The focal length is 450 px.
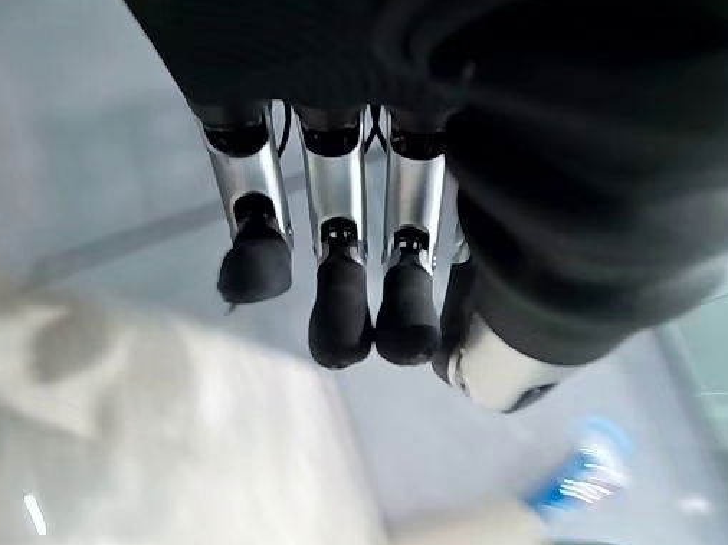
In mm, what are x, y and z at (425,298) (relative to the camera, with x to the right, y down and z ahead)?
(18, 8, 130)

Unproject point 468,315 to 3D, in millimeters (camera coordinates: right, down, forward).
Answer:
(24, 10, 103)

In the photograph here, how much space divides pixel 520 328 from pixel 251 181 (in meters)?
0.085

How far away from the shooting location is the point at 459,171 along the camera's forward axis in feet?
0.227

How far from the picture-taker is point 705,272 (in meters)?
0.062

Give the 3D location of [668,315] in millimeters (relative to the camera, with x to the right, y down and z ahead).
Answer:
(49, 7, 70)

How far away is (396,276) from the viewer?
0.442 ft

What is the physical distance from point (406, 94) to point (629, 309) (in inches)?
1.87

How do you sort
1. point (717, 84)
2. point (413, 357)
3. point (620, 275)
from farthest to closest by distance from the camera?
point (413, 357) > point (620, 275) > point (717, 84)

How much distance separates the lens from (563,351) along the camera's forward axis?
8.5 cm

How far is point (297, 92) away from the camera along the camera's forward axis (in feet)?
0.245

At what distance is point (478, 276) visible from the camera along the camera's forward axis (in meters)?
0.087

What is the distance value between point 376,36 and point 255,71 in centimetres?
2.3

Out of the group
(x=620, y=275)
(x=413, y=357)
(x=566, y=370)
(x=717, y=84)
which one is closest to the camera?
(x=717, y=84)

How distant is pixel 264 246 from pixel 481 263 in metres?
0.073

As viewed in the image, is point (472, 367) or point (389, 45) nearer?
point (389, 45)

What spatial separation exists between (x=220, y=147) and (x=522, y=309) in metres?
0.090

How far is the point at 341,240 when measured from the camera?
144 millimetres

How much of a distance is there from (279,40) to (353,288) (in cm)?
8.1

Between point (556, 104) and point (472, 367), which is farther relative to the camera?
point (472, 367)

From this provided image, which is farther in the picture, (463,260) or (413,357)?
(413,357)

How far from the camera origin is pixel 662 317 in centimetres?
7.0

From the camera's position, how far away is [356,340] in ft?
0.416
